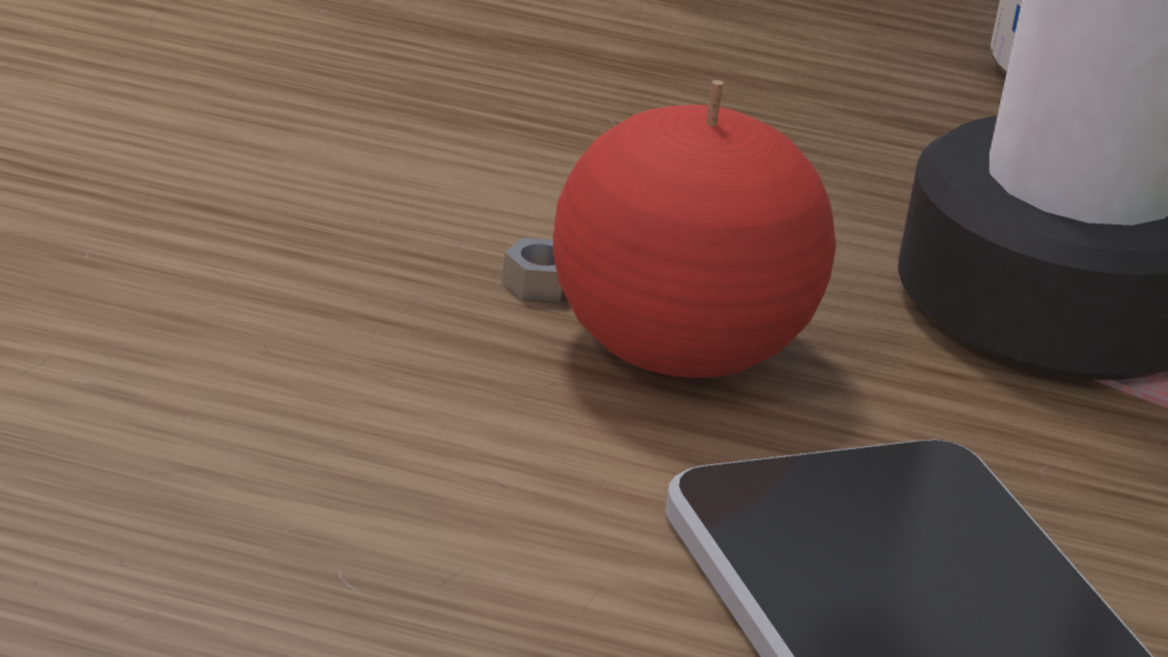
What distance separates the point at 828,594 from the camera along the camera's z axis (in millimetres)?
506

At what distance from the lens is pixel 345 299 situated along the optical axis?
602 mm

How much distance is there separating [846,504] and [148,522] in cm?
14.5

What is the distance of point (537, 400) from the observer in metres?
0.57

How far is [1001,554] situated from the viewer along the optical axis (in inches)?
20.66

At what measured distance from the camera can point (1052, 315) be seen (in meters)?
0.59

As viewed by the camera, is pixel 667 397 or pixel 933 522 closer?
pixel 933 522

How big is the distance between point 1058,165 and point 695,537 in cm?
14.0

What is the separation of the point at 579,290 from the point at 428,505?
0.07 meters

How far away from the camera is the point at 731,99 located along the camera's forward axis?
725 mm

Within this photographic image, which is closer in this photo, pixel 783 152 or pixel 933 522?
pixel 933 522

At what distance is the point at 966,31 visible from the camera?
78.8cm

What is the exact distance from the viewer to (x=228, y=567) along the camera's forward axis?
1.657 feet

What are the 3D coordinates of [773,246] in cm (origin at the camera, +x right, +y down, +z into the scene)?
(4.1, -1.8, 55.6)

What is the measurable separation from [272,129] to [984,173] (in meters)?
0.19

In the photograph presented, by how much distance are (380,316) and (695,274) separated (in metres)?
0.09

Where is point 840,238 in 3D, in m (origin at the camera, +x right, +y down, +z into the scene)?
(0.066, -0.023, 0.658)

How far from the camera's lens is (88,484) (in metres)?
0.52

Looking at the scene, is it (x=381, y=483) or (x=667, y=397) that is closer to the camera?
(x=381, y=483)

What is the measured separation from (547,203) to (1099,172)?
14.4 centimetres

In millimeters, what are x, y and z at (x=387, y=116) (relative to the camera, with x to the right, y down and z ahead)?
(-53, -58, 690)
